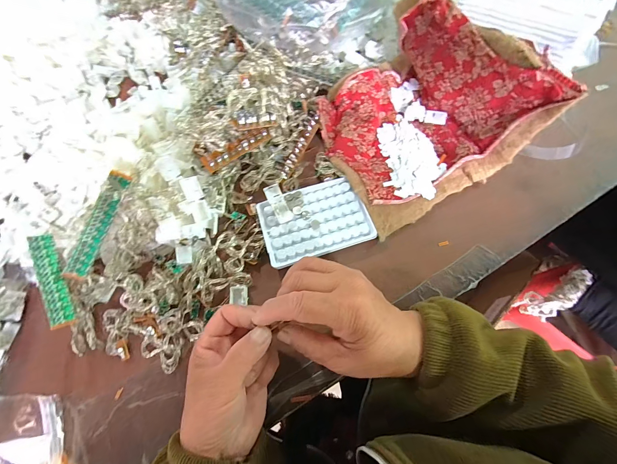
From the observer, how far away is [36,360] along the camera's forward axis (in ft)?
1.036

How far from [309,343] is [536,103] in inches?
13.05

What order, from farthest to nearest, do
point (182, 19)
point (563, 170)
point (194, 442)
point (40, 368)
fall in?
point (182, 19) > point (563, 170) > point (40, 368) > point (194, 442)

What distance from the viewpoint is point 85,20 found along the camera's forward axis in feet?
1.652

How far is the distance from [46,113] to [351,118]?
0.497 meters

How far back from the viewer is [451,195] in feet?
1.143

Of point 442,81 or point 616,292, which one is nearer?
point 442,81

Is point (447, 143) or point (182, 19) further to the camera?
point (182, 19)

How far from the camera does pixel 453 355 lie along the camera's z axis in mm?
207

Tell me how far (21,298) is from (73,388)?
132 mm

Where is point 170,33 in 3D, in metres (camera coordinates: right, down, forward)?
(-0.234, -0.334, 0.462)

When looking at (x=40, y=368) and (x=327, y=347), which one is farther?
(x=40, y=368)

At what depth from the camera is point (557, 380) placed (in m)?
0.208

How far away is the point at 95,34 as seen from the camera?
496 millimetres

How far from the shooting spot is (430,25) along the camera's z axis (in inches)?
12.59

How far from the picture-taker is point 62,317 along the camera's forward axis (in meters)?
0.294

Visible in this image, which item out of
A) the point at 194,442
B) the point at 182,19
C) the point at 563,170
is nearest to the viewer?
the point at 194,442

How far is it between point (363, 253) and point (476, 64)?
24.4cm

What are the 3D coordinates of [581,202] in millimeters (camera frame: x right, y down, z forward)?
(338, -37, 339)

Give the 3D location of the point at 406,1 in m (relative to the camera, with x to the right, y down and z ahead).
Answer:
(0.117, -0.273, 0.326)

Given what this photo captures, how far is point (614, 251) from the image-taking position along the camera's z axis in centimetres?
49.8

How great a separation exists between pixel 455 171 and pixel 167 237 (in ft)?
1.211

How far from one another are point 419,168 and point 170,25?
1.629 feet
